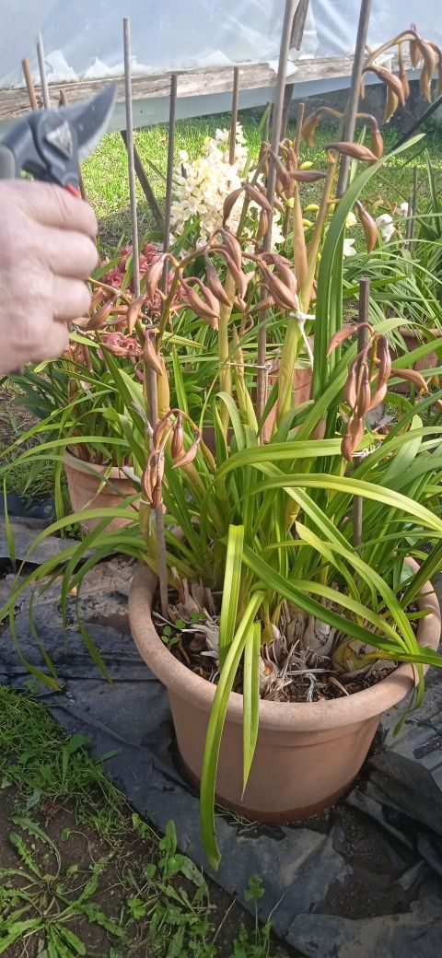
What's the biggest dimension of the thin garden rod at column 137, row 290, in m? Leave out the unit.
0.74
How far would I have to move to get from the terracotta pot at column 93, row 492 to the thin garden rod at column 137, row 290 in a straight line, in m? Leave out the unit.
0.67
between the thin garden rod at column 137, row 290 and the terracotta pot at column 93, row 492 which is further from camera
terracotta pot
